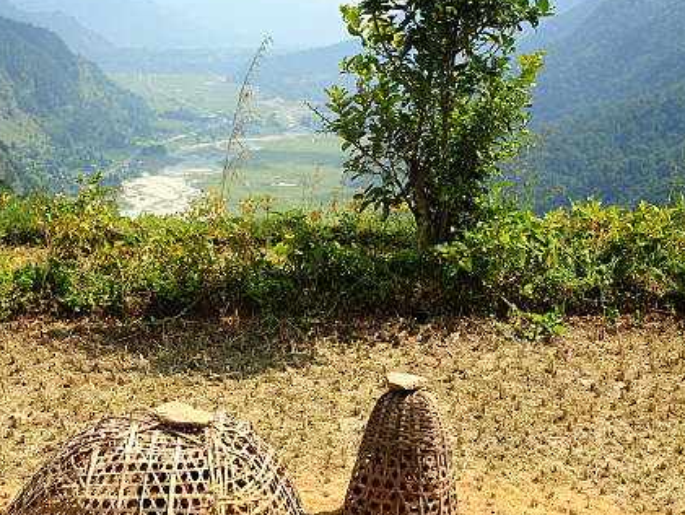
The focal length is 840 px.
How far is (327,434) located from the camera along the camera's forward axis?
194 inches

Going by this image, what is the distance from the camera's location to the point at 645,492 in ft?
14.1

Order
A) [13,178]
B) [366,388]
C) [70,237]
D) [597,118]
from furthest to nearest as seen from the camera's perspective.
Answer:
[13,178]
[597,118]
[70,237]
[366,388]

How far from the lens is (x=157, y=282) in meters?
6.75

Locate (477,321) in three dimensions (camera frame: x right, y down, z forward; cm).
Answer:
(109, 52, 680)

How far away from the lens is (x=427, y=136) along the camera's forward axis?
7.31 metres

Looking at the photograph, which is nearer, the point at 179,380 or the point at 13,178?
the point at 179,380

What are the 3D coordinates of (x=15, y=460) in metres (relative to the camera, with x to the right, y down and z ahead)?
(-1.77, 1.10, 4.48)

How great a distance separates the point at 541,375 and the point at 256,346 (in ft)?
6.89

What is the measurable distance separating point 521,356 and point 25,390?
350cm

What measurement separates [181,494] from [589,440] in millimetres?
2704

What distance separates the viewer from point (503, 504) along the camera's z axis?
4054mm

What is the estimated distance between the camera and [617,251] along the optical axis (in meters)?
7.33

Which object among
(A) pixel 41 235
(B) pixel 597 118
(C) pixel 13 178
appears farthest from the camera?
(C) pixel 13 178

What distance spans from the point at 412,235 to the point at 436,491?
5.11 m

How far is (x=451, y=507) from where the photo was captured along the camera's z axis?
3597 mm

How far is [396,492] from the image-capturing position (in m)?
3.44

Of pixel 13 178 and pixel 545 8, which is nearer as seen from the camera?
pixel 545 8

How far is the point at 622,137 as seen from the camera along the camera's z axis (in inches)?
1537

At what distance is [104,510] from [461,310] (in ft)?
14.0

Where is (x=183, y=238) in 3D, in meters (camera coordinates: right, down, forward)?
(-1.34, -0.16, 6.99)

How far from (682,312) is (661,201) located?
1.42 metres

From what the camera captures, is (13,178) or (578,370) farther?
(13,178)
